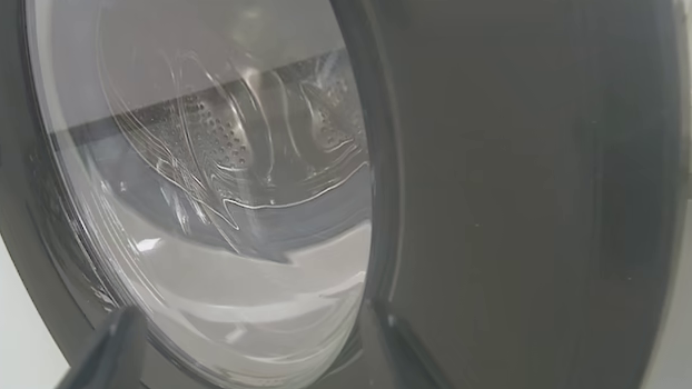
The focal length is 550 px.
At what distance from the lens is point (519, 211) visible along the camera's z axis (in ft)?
0.41

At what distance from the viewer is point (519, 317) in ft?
0.44

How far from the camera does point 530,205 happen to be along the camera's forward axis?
124 millimetres

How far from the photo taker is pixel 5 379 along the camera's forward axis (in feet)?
1.75

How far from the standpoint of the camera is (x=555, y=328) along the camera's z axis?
12.9 cm

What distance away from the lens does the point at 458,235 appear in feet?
0.45

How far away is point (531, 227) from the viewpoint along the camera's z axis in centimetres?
12.6

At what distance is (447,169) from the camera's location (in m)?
0.13

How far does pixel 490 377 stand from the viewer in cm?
14.1
